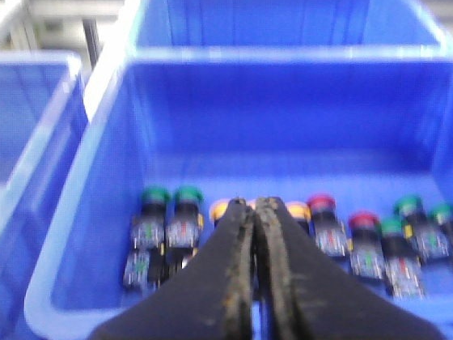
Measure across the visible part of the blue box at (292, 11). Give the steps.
Physical size: about 42.6 cm
Endpoints: (141, 8), (430, 15)
Size in the image = sqrt((430 - 141)^2 + (15 - 8)^2) = 289 px
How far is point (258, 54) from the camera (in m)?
0.49
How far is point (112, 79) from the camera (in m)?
0.44
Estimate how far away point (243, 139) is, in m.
0.56
